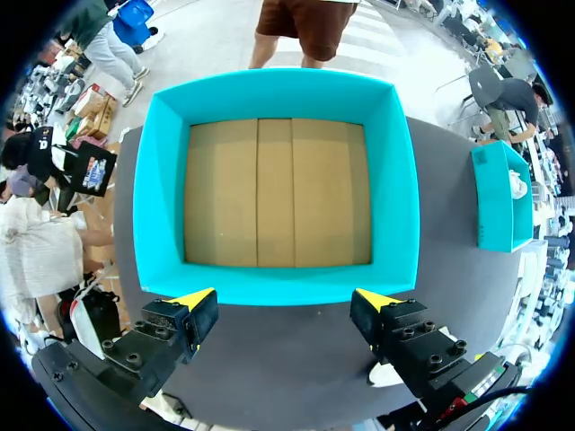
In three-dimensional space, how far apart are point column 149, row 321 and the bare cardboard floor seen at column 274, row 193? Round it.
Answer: Approximately 29 centimetres.
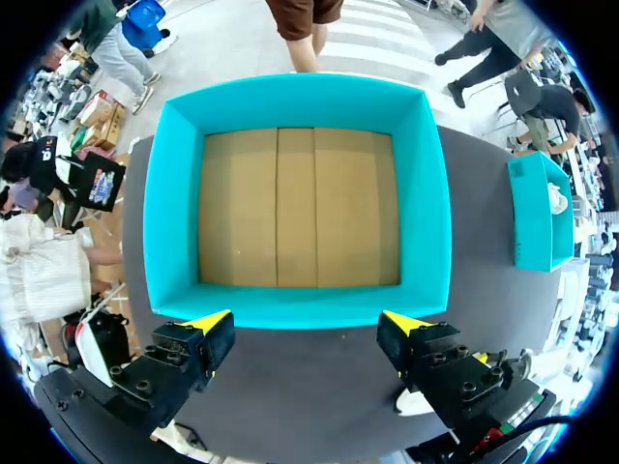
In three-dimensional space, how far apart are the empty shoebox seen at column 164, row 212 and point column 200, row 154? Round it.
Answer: Approximately 15 centimetres.
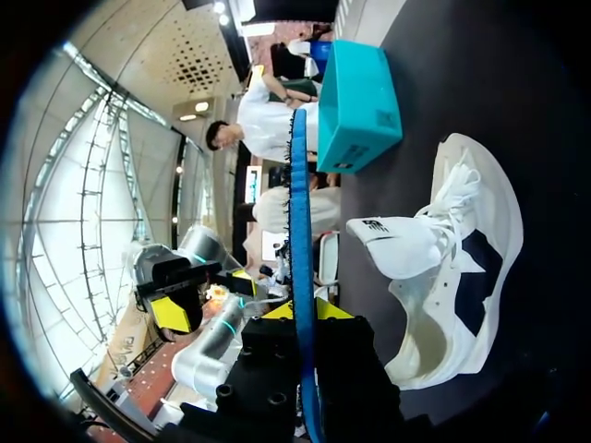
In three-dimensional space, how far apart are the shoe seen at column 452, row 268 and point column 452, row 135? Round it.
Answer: Approximately 15 centimetres.
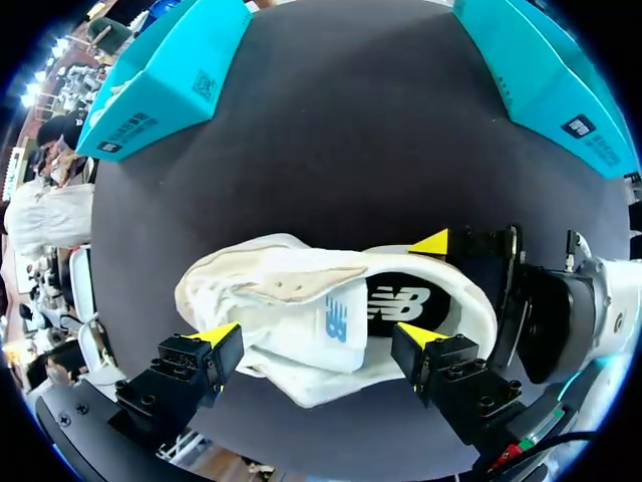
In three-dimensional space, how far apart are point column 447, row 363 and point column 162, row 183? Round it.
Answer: Approximately 39 centimetres.
